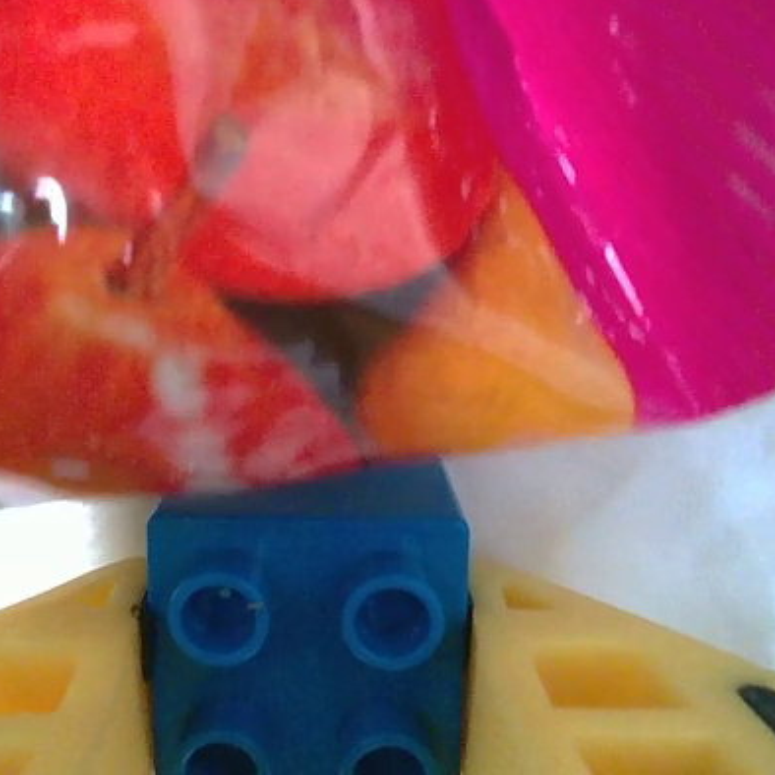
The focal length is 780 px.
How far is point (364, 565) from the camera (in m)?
0.075
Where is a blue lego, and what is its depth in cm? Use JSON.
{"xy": [305, 612], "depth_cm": 7.6}
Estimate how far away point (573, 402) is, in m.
0.058
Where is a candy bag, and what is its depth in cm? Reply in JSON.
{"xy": [117, 160], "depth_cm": 4.4}
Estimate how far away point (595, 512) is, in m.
0.093
